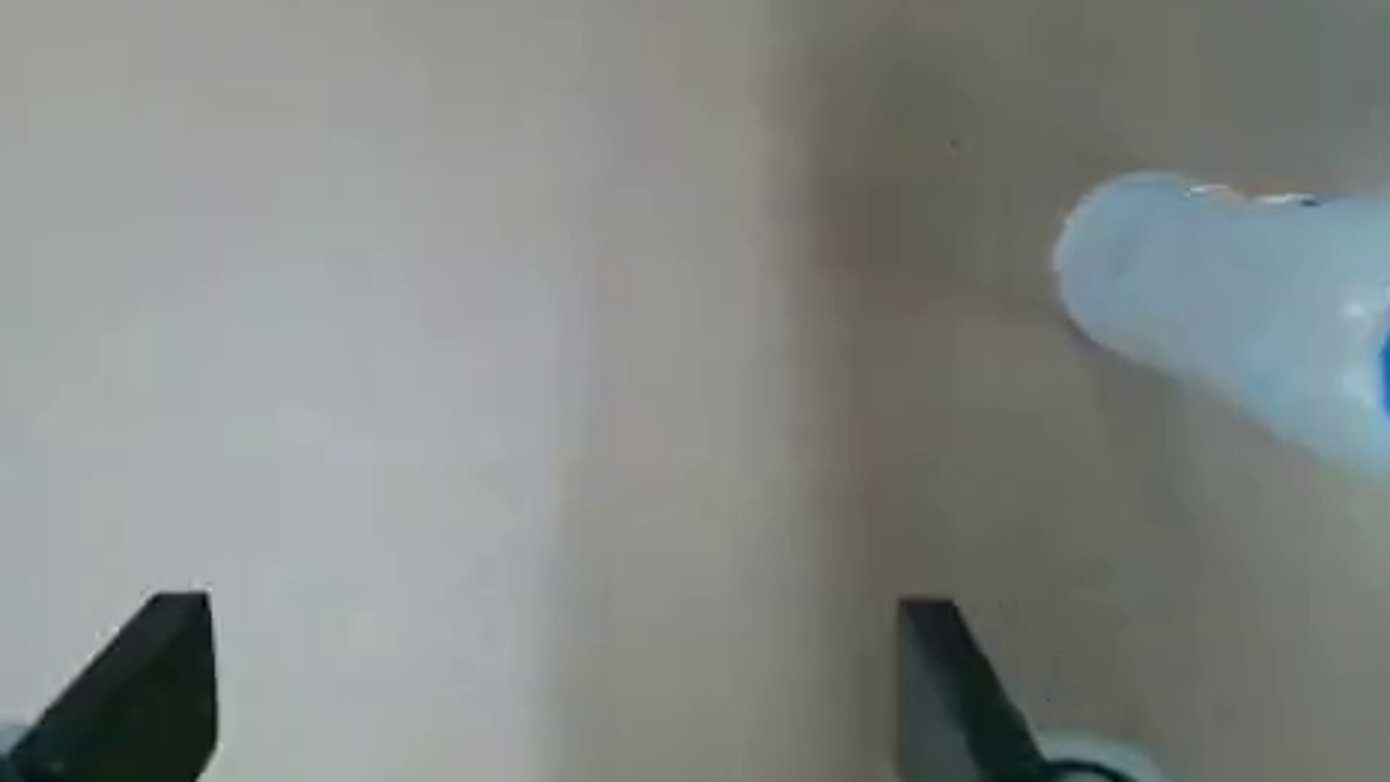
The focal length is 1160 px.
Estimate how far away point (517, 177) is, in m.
0.551
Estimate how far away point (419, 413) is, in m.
0.563
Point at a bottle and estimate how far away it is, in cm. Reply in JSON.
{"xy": [1388, 329], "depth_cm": 32.1}
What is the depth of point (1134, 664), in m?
0.565
